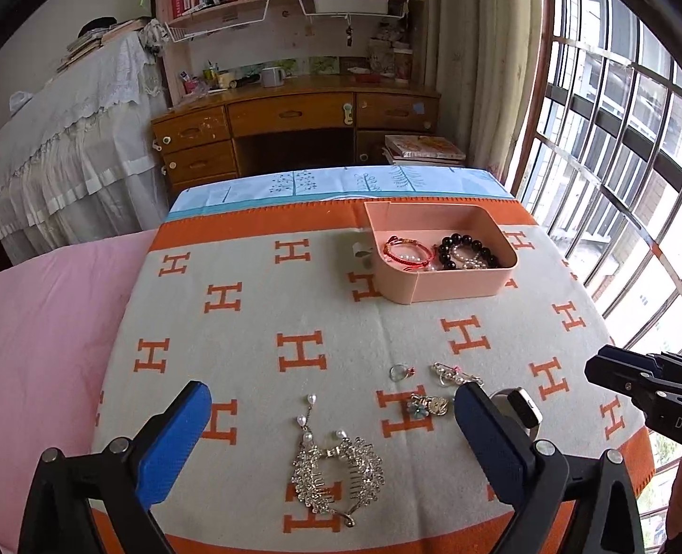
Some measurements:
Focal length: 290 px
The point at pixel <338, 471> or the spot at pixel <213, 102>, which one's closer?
the point at pixel <338, 471>

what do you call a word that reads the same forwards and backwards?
It's called a palindrome.

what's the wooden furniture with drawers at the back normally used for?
Working at and storing things

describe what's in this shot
Robot grippers reach over a table with an orange and cream H-patterned cloth, holding sparkly jewelry and a pink box of bracelets, with a wooden desk behind and a barred window on the right.

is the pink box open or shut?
The pink box is open at the top.

